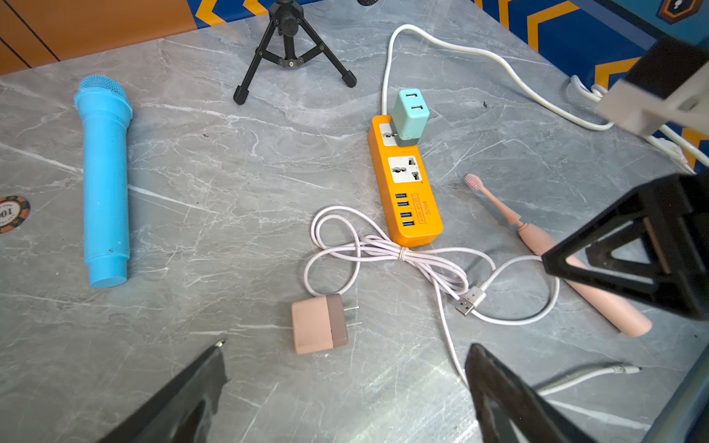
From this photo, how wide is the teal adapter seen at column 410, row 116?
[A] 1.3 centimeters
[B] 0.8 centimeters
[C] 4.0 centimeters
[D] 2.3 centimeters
C
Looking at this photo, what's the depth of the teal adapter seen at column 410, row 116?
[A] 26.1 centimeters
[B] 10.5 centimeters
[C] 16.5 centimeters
A
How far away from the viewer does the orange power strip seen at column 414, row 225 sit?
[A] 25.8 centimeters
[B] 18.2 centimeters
A
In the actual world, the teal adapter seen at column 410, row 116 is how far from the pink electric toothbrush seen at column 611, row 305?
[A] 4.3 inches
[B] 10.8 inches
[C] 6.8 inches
B
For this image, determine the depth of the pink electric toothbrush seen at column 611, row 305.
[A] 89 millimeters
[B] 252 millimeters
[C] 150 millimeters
B
